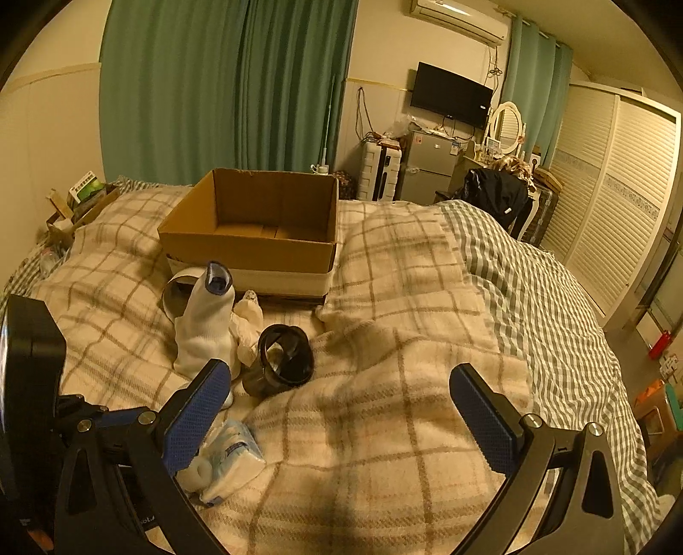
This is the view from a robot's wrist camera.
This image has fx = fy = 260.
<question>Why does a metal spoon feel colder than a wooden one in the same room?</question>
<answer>Metal carries heat away from your hand faster than wood does.</answer>
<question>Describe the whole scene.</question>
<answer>This is a bedroom seen from above a bed covered in checked fabric, with the two jaws of a black gripper in the foreground. An open brown box and a few loose items sit on the bed. Behind it are green curtains, a wall-mounted screen, an air conditioner, a small fridge, an oval mirror and a white louvred wardrobe.</answer>
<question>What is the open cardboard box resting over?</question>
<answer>The bed with the checked cover</answer>
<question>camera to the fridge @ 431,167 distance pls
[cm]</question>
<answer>~178.2 cm</answer>
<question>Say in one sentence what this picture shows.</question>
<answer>A gripper is held over a bed with a checked cover, where an open cardboard box and several small items are lying in a bedroom.</answer>
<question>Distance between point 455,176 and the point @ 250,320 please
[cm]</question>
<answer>~213.3 cm</answer>
